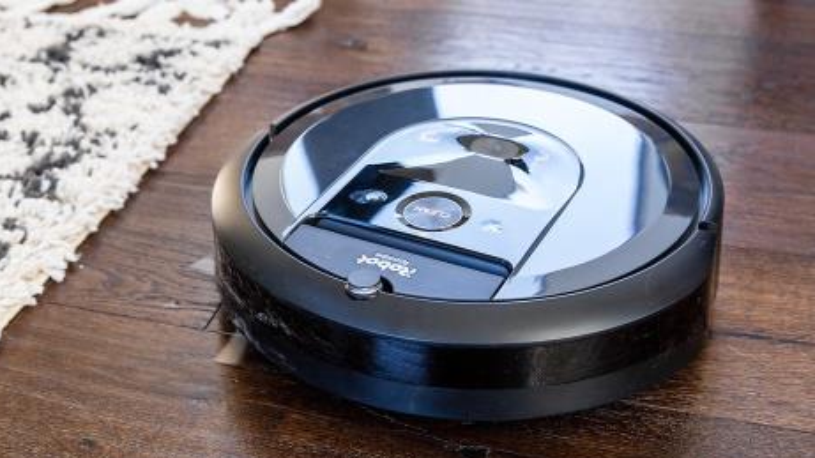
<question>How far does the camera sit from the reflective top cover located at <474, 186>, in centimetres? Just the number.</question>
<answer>124.6</answer>
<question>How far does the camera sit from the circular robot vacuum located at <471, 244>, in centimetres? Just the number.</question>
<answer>118.3</answer>
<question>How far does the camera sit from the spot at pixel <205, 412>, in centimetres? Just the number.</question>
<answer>120.9</answer>
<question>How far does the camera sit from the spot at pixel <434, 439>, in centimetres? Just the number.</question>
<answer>117.2</answer>
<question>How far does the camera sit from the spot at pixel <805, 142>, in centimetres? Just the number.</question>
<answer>150.4</answer>
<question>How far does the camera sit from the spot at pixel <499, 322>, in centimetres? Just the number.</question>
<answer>112.3</answer>
